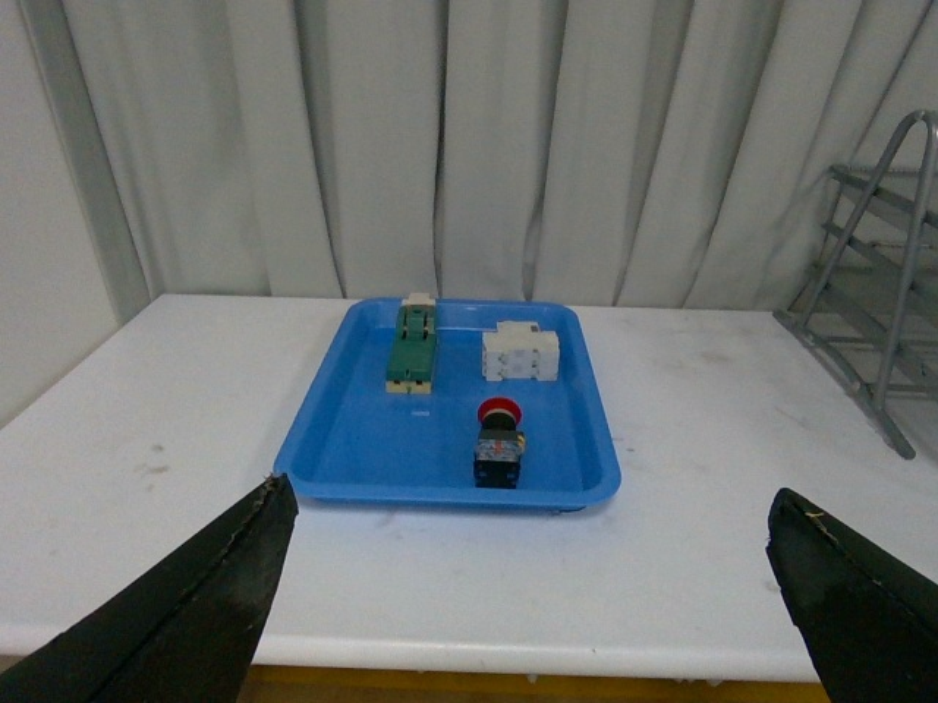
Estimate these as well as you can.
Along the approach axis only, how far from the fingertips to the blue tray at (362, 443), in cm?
Estimated 33.3 centimetres.
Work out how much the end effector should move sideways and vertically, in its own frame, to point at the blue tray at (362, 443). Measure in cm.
Move 10.1 centimetres left and 25.2 centimetres down.
